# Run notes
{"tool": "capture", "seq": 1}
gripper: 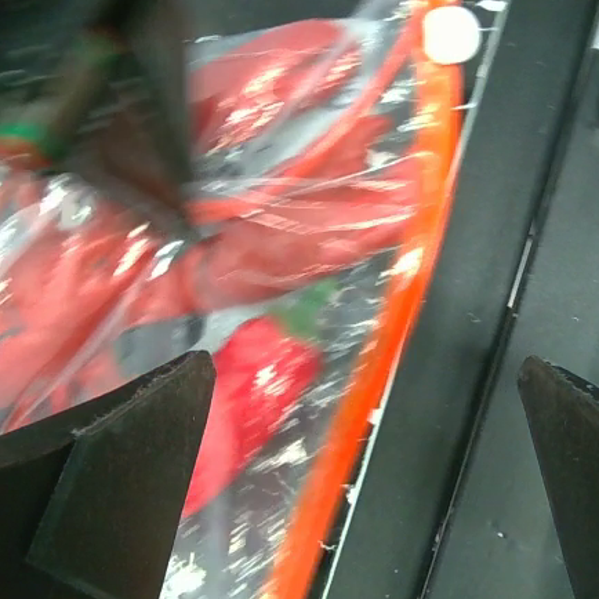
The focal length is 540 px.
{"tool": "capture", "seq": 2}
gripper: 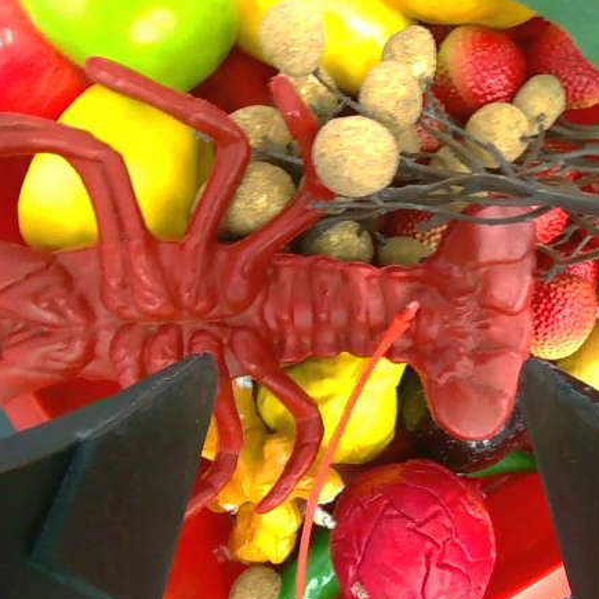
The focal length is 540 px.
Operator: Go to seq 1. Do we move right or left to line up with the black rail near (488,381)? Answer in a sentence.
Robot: In the photo, the black rail near (488,381) is found to the right of the gripper.
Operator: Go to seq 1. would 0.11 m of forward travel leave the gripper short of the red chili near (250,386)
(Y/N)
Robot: N
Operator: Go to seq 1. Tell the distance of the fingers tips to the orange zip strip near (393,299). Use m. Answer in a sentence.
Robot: The separation between the fingertips and the orange zip strip near (393,299) measures 0.091 m.
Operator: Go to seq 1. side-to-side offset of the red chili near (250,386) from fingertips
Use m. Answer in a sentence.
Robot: For the fingers to line up with the red chili near (250,386), the hand should shift 0.053 m left.
